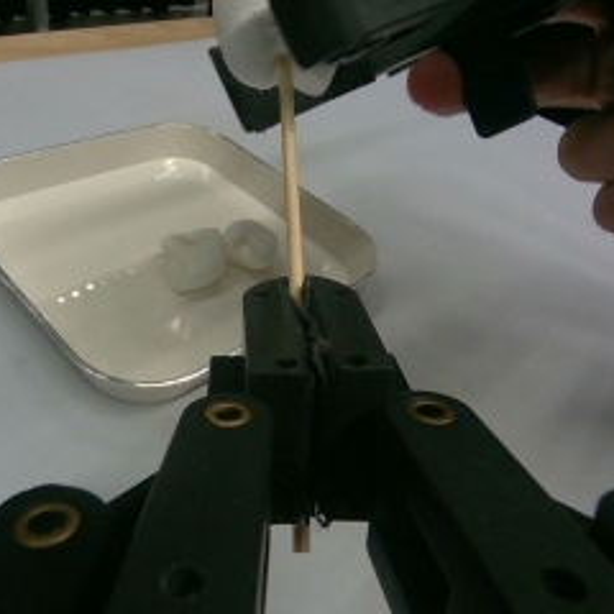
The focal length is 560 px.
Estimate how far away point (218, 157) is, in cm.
31.1
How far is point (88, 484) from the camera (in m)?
0.170
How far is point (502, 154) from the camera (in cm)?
40.4
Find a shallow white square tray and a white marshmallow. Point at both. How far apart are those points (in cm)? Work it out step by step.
Shallow white square tray: at (67, 211), depth ≈ 26.5 cm
White marshmallow: at (195, 254), depth ≈ 23.3 cm
Difference in the image plane ≈ 6.8 cm
Depth difference = 26.5 - 23.3 = 3.2 cm
Distance = sqrt(difference in the image plane^2 + depth difference^2) = sqrt(6.8^2 + 3.2^2) = 7.5 cm
